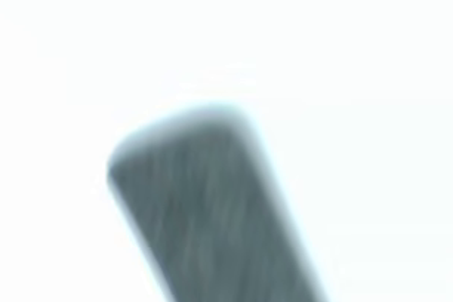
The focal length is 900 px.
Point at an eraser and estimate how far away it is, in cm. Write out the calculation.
Pixel: (225, 253)
Edges: (166, 284), (288, 227)
Size in the image = √((288 − 166)² + (284 − 227)²) = 135 px
True size ≈ 4.6 cm
Depth = focal length × true size / size in the image = 900 × 4.6 / 135 = 30.7 cm
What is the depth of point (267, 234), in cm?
30.9
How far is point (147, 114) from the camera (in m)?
0.292
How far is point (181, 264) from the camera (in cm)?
30.6
